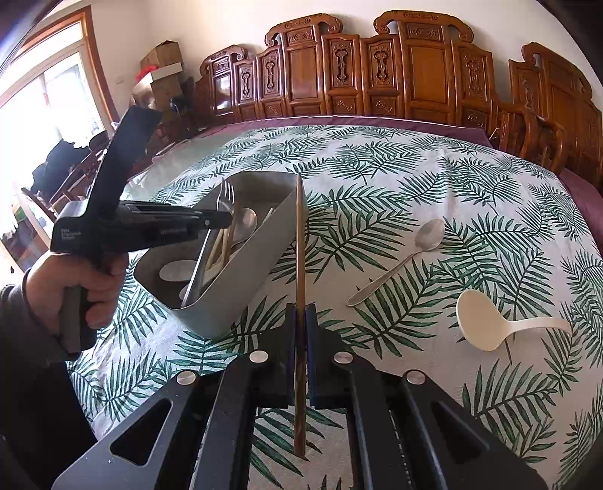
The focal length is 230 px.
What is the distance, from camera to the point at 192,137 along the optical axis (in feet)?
4.822

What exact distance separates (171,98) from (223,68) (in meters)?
0.456

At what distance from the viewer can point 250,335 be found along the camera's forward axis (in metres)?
0.193

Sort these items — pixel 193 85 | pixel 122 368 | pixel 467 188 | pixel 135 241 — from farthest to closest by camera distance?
pixel 193 85, pixel 467 188, pixel 122 368, pixel 135 241

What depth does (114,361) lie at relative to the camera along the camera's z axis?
0.184 m

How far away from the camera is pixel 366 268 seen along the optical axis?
221 millimetres

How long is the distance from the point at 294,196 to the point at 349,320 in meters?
0.140

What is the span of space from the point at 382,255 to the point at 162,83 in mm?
2123

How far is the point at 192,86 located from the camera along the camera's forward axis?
1.467 meters

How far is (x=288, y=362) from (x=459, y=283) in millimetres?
191

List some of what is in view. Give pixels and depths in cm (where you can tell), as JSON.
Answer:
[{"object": "brown chopstick", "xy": [300, 241]}, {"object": "white soup spoon", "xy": [486, 320], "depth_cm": 13.7}, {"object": "metal spoon", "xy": [407, 256], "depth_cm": 22.0}, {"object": "grey metal tray", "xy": [260, 234], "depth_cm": 20.9}]

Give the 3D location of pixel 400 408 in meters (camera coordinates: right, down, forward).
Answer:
(0.032, 0.049, 0.057)

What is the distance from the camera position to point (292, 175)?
271 millimetres

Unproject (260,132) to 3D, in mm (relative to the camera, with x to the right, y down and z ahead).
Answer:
(-124, -380, 649)

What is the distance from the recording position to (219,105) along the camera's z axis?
1.461m

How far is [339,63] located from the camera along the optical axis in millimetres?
923

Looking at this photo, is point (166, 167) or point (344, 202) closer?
point (344, 202)

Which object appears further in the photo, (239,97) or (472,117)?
(239,97)
